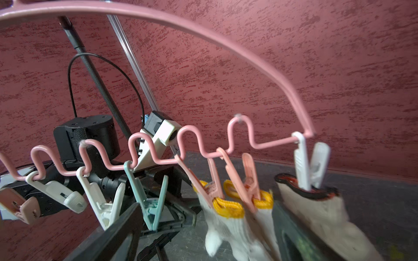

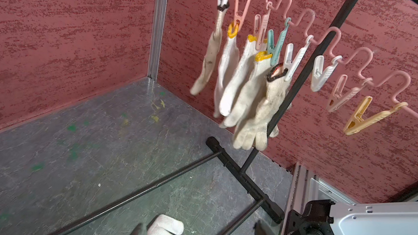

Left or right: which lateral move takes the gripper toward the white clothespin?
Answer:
right
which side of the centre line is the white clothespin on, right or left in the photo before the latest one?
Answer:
left
